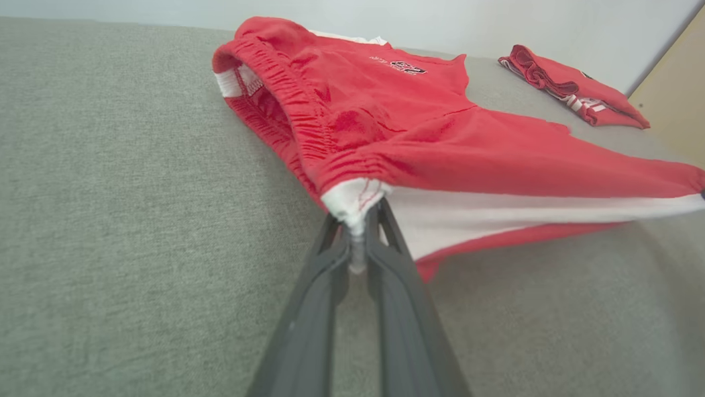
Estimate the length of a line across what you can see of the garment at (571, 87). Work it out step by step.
True size ~ 21.6 cm
Edge pixels: (511, 52), (637, 127)
Size in pixels = sqrt((637 - 511)**2 + (127 - 52)**2) = 147 px
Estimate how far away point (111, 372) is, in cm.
11.3
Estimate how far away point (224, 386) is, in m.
0.12
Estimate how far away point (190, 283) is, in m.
0.14
